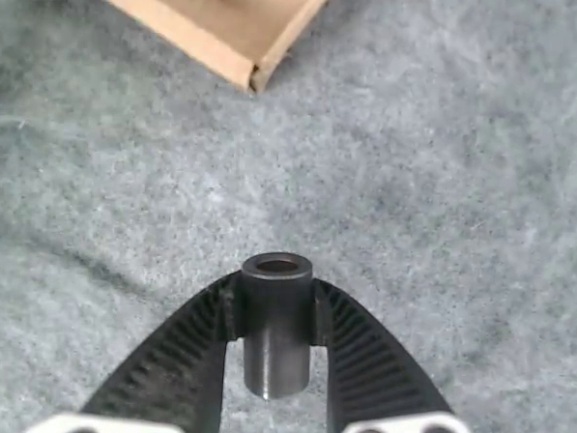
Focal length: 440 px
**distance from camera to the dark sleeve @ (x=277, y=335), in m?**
0.12m

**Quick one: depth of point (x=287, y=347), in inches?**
5in

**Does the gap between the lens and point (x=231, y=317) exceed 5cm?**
yes

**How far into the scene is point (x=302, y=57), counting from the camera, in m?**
0.14m

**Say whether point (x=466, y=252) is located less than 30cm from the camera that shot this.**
yes

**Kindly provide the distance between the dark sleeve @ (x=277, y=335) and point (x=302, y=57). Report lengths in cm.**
9cm

